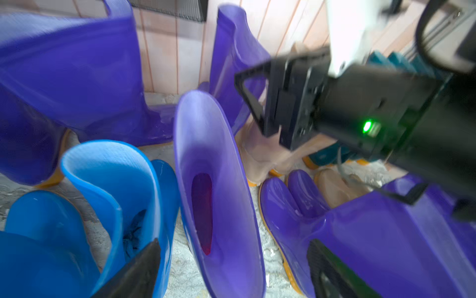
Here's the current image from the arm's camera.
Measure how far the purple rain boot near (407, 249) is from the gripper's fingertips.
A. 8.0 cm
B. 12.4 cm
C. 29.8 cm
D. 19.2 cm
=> D.
